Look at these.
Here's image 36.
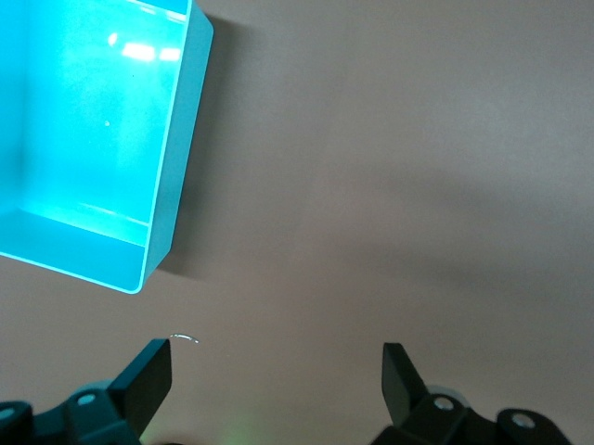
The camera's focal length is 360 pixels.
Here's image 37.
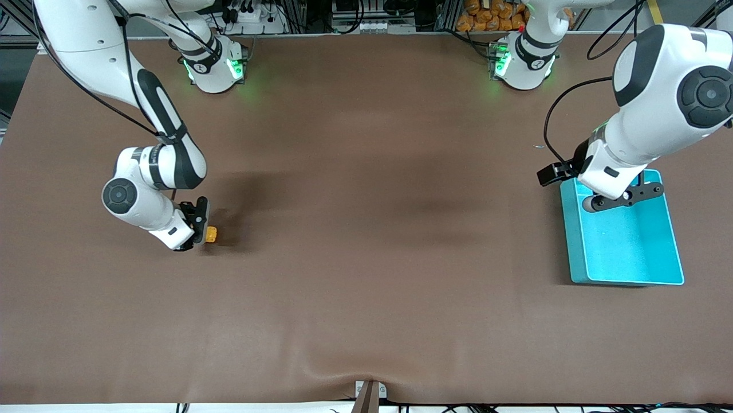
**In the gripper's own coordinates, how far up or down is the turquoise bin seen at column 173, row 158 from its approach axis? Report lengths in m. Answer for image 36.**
up 0.118

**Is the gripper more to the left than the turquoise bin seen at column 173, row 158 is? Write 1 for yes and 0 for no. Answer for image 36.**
0

